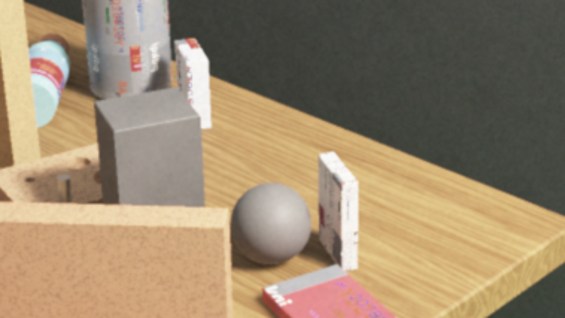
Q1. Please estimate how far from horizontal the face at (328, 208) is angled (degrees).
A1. 90 deg.

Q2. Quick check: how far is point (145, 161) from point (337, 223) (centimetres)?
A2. 14 centimetres.

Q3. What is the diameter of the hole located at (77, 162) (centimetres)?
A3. 2 centimetres.

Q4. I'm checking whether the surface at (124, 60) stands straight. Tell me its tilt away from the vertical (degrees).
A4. 0 deg.

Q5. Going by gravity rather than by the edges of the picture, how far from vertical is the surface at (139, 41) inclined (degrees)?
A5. 0 deg.

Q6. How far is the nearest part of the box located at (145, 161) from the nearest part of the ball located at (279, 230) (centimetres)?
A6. 3 centimetres.

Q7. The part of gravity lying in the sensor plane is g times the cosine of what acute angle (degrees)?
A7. 27 deg.

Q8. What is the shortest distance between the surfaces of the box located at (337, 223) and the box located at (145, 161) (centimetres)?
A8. 8 centimetres.

